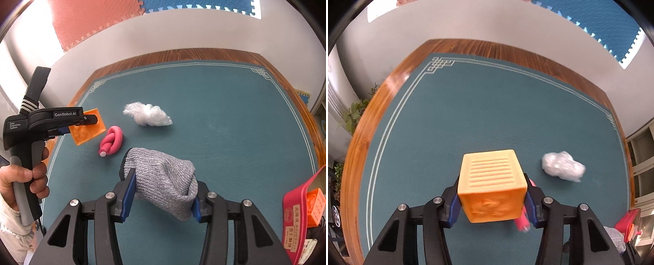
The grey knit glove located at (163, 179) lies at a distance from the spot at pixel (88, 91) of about 0.539 m.
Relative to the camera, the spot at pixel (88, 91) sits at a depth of 0.456 m.
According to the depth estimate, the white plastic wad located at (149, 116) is 0.220 m from the camera.
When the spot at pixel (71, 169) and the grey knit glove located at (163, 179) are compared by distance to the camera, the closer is the grey knit glove located at (163, 179).
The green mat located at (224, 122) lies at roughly 0.227 m from the camera.
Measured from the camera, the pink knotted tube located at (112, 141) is 0.243 m away.
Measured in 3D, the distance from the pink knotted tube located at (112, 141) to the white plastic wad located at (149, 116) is 0.093 m.
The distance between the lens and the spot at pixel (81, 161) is 0.256 m.
